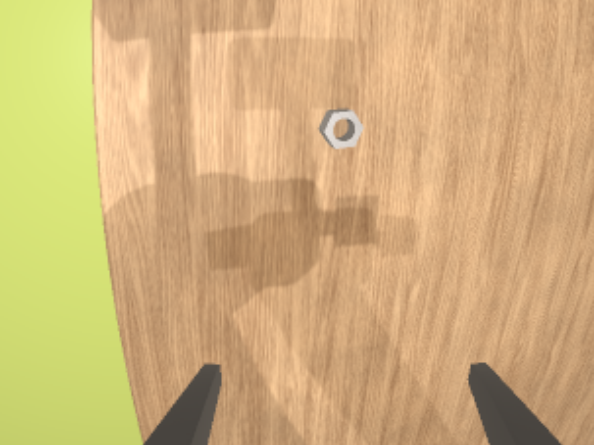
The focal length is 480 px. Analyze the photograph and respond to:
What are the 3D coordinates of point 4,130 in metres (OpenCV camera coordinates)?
(-0.727, -0.239, 1.042)

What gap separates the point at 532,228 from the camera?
0.427 meters

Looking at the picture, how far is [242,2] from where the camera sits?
29.5 centimetres

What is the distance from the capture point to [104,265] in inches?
48.59

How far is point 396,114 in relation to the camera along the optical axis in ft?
1.152

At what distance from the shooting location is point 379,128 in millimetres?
351

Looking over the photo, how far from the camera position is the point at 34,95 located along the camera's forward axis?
1.037 metres

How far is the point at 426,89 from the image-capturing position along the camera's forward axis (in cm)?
35.0

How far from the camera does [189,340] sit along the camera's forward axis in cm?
37.0
